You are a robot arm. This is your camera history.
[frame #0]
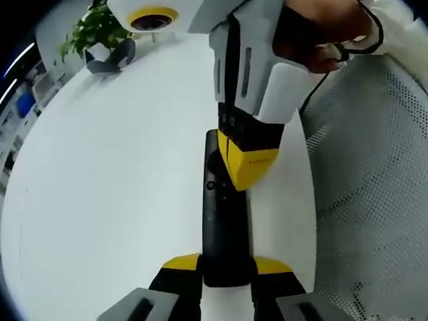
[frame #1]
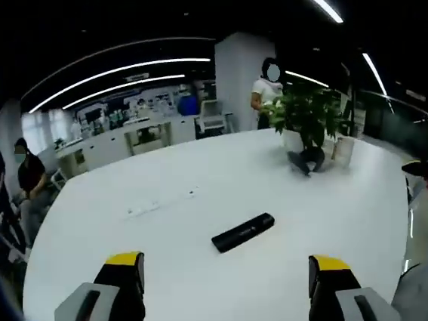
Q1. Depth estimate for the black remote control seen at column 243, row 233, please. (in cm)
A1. About 29.9 cm

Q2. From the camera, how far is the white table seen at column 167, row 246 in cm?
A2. About 29.3 cm

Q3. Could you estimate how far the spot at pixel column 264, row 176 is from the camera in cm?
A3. About 53.5 cm

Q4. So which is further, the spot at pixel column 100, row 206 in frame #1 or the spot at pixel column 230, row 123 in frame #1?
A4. The spot at pixel column 230, row 123 in frame #1

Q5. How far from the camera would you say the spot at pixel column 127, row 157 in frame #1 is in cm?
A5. About 209.2 cm

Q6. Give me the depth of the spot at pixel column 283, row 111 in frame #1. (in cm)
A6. About 59.9 cm

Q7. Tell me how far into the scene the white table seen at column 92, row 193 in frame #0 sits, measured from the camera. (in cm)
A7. About 15.7 cm

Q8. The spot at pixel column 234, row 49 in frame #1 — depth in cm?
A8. About 220.5 cm

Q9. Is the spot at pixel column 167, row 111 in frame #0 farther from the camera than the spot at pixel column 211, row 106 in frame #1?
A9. No

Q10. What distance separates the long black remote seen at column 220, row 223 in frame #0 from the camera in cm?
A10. About 11.8 cm

